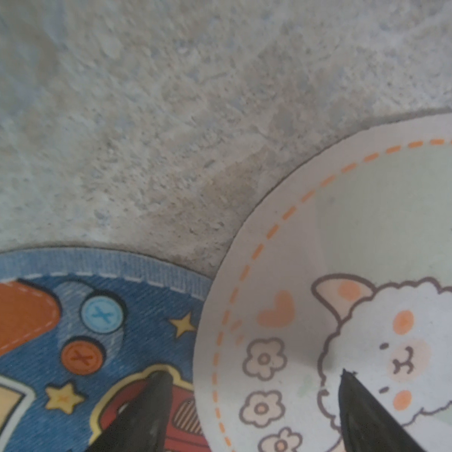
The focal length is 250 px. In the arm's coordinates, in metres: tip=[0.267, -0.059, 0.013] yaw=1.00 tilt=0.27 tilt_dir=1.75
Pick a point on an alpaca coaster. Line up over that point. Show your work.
Alpaca coaster: pixel (414, 235)
Where the gripper would land: (257, 369)
Gap right in the picture ≈ 0.058 m
Gap up in the picture ≈ 0.048 m
Picture right, in the arm's axes = (cos(yaw), sin(yaw)) = (cos(1.00), sin(1.00)) = (0.540, 0.841)
Picture up, in the arm's axes = (-sin(yaw), cos(yaw)) = (-0.841, 0.540)
Move = gap right · picture right + gap up · picture up = 0.058 · (0.540, 0.841) + 0.048 · (-0.841, 0.540) = (-0.009, 0.075) m
New position = tip + move = (0.267, -0.059) + (-0.009, 0.075) = (0.258, 0.016) m
Length of the move = √((-0.009)² + 0.075²) = 0.076 m
Lined up before moving (within 0.02 m)? 0.076 ≥ 0.02, so no
